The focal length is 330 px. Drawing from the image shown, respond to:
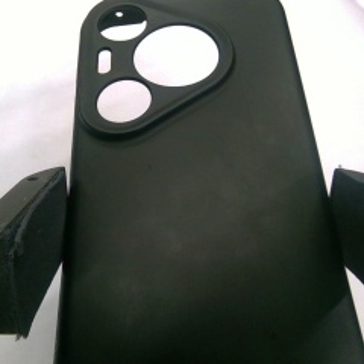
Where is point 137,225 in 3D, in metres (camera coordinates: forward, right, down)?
(0.091, -0.012, 0.012)

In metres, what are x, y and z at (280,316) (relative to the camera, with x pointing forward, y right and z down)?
(0.082, 0.024, 0.033)

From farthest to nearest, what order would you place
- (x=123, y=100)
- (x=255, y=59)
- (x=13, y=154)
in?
(x=123, y=100)
(x=13, y=154)
(x=255, y=59)

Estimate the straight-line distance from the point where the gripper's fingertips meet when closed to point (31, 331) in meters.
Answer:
0.096

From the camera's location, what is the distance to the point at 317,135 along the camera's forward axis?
0.766 feet

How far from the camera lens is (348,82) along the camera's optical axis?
26.5 centimetres

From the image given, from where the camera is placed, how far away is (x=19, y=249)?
0.066m

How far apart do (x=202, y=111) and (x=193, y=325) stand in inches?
2.41

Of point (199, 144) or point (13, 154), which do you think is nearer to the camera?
point (199, 144)

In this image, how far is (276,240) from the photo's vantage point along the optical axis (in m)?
0.089

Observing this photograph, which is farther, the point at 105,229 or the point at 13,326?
the point at 105,229

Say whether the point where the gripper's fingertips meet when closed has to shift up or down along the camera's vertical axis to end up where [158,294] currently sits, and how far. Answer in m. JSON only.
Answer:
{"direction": "down", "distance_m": 0.027}

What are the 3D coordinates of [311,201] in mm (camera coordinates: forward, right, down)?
(93, 36, 5)

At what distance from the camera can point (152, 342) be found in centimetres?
8.0

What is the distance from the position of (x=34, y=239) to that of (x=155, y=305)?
1.34 inches

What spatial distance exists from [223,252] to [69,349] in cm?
4.6

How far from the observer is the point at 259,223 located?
9.0cm

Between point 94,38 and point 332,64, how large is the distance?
219mm

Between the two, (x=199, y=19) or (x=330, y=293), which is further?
(x=199, y=19)

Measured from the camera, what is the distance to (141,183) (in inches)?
3.74

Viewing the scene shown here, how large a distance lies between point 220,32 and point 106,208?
0.072m

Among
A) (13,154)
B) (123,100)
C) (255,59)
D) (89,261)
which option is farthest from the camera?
(123,100)

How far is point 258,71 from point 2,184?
0.448ft

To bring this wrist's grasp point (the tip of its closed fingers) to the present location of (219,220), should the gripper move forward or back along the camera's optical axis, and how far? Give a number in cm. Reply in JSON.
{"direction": "back", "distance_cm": 2.1}

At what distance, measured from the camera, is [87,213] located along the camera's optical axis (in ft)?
0.304

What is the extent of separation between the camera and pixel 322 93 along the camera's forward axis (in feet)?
0.830

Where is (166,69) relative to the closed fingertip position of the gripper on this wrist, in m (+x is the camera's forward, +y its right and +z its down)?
(0.115, -0.015, -0.080)
